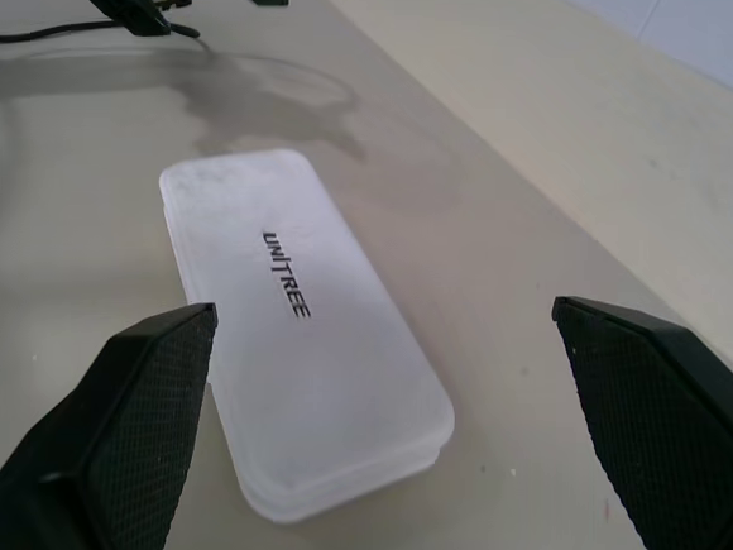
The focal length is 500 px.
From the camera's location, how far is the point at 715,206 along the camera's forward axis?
0.403 metres

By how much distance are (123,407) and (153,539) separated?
21 mm

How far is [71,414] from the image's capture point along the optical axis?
59 mm

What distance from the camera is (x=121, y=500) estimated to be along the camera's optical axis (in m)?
0.059

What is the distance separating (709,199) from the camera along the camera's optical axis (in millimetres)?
410

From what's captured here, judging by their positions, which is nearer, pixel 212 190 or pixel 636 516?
pixel 636 516

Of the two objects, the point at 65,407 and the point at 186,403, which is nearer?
the point at 65,407

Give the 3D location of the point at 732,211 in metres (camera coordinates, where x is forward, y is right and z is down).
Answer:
(0.400, 0.288, -0.050)

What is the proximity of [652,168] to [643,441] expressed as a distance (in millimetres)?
423

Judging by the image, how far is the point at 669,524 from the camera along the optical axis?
0.225ft

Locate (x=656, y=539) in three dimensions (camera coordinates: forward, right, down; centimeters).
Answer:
(7.1, 4.1, 3.7)

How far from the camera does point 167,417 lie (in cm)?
7.3

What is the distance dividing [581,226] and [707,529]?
0.308 meters

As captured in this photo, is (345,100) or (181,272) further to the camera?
(345,100)

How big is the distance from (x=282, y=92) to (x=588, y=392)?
365 mm

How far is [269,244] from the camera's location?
0.801 feet

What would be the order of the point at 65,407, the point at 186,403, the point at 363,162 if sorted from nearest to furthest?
the point at 65,407 < the point at 186,403 < the point at 363,162

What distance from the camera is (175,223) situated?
25.0cm

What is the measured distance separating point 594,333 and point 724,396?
1.06 inches

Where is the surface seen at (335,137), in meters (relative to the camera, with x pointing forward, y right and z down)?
(0.365, -0.023, -0.101)

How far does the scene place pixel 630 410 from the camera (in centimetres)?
7.8

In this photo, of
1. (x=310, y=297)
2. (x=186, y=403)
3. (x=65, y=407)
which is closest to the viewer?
(x=65, y=407)
